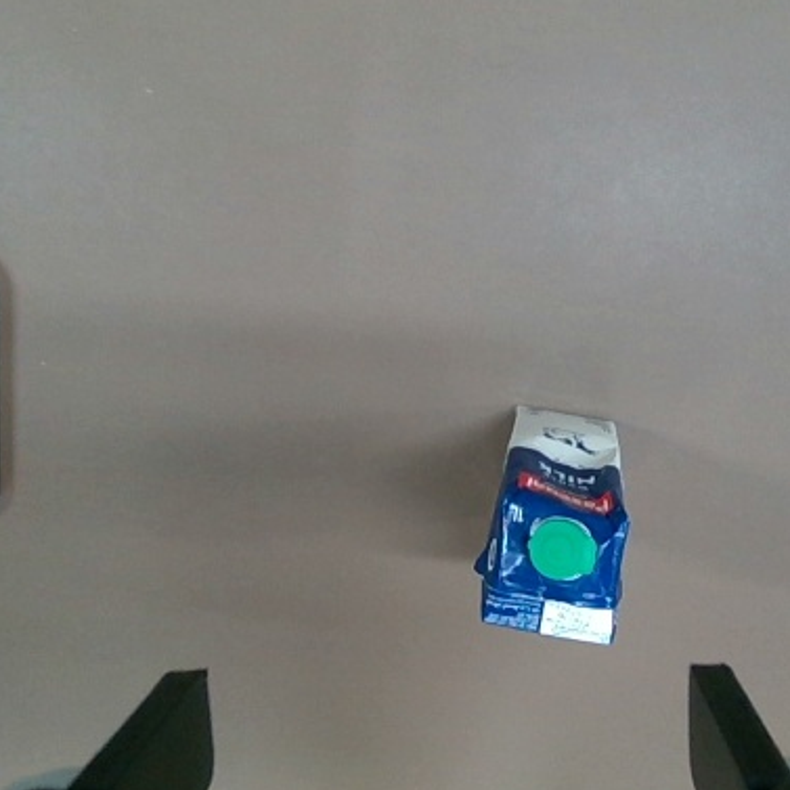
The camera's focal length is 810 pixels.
[request] State whether the milk @ 552,550 appears left or right of the gripper.
[reply] right
[request] depth of the milk @ 552,550
Measure in cm.
[reply] 42.0 cm
